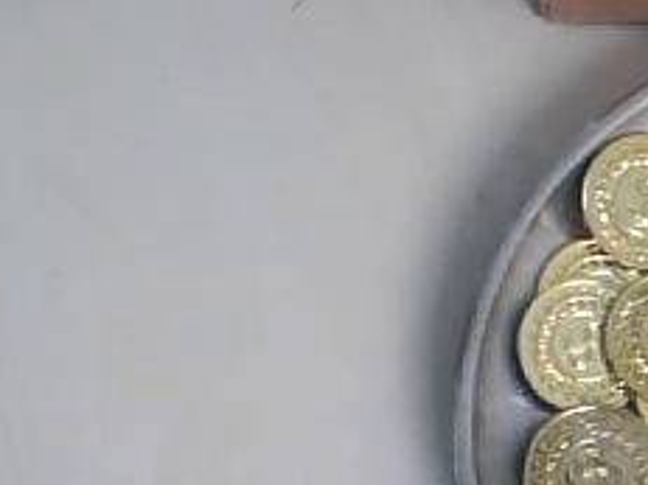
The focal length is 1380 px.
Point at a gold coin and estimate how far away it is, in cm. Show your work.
Pixel: (646, 183)
Edges: (643, 135), (643, 267)
Apparent size = 267 - 135 = 132 px
Real size: about 3.4 cm
Distance from the camera = focal length * real size / apparent size = 1380 * 3.4 / 132 = 35.5 cm
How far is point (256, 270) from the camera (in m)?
0.365
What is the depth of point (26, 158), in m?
0.376
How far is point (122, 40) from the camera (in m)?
0.381
